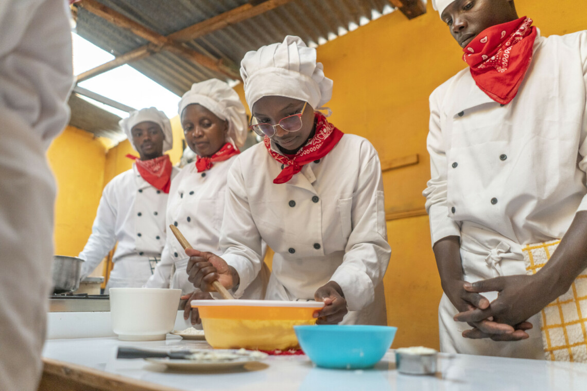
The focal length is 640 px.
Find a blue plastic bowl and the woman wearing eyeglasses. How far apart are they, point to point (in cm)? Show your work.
Blue plastic bowl: at (345, 344), depth: about 119.4 cm
Woman wearing eyeglasses: at (302, 198), depth: about 211.2 cm
Offset across the image: about 27.9 cm
Depth offset = 211.2 - 119.4 = 91.8 cm
Total distance = sqrt(offset across the image^2 + depth offset^2) = sqrt(27.9^2 + 91.8^2) = 95.9 cm
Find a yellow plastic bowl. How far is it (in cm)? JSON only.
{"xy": [255, 323], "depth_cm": 137.3}
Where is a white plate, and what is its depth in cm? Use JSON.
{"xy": [210, 362], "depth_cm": 111.3}
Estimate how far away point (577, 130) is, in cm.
173.4
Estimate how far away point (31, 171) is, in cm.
93.0
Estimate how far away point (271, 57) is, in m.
2.11
